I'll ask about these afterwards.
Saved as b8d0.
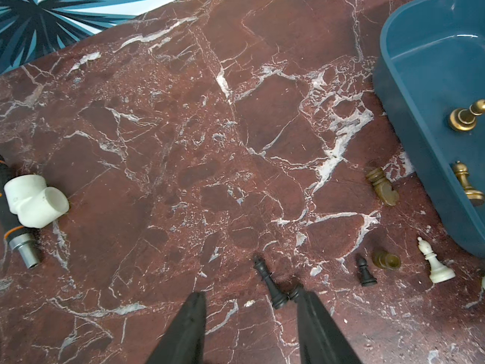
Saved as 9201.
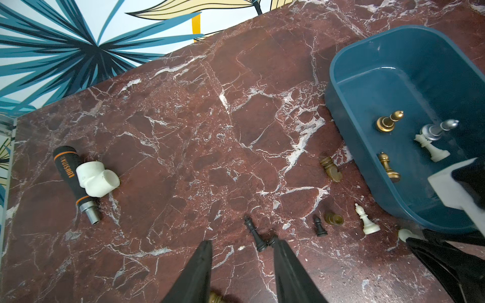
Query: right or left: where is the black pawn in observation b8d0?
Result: right
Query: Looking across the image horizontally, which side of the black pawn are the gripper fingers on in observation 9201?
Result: left
